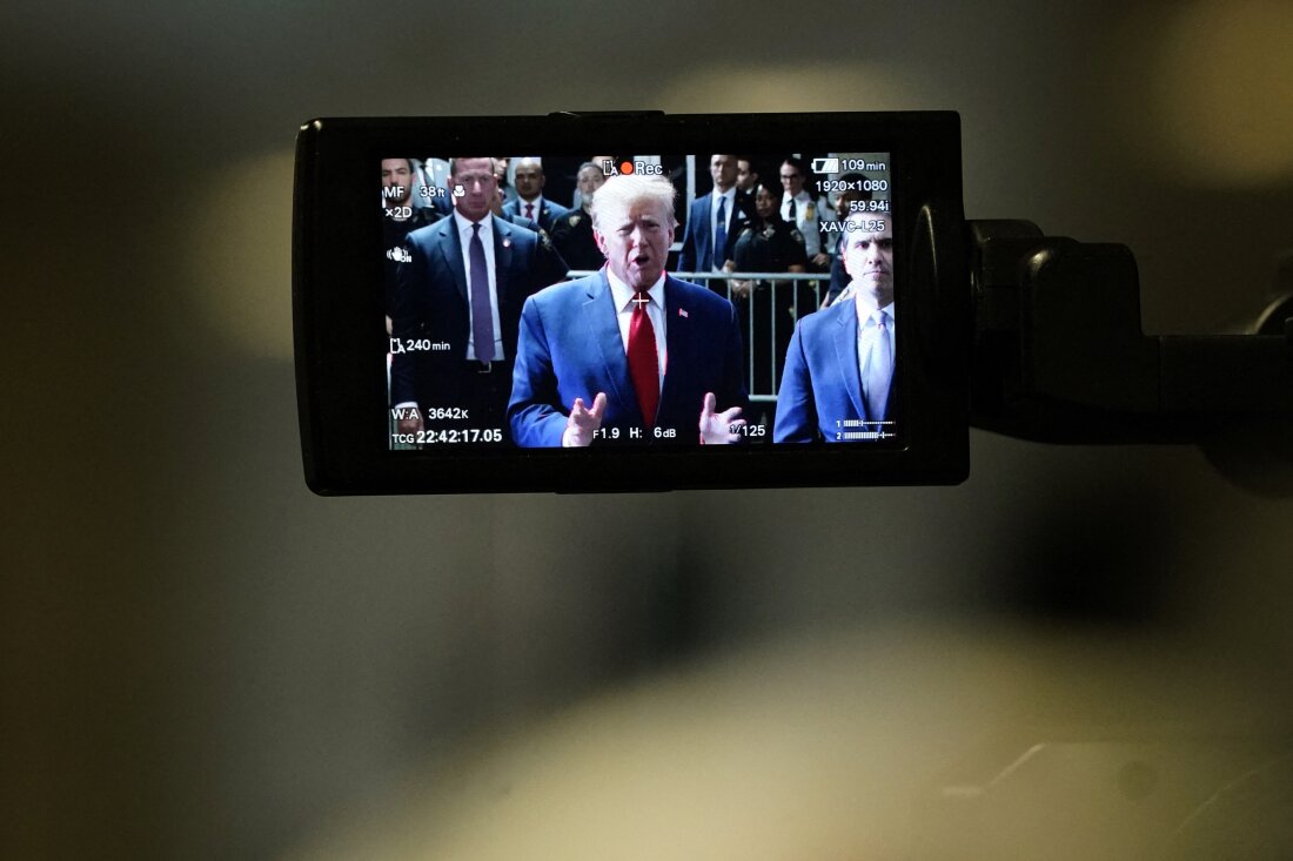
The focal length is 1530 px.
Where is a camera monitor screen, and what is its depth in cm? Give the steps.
Location: (630, 300)
Edges: (299, 305), (960, 300)
Span in pixels = sqrt((960 - 299)^2 + (305 - 300)^2) = 661 px
Real span ≈ 10.0 cm
Depth = focal length * real span / span in pixels = 1530 * 10.0 / 661 = 23.1 cm
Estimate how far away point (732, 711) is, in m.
0.276
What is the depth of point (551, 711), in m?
0.276
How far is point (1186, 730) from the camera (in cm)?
27.5
